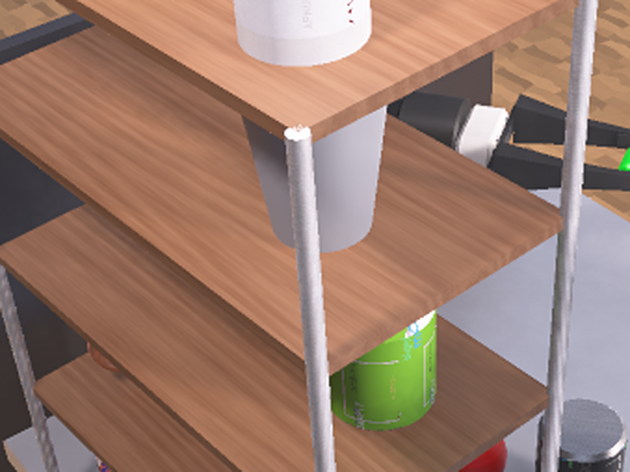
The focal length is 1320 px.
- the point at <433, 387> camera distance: 85 centimetres
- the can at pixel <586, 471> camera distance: 108 centimetres
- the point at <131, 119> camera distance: 89 centimetres
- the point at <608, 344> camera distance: 134 centimetres
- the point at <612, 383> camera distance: 130 centimetres
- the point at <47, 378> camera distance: 112 centimetres
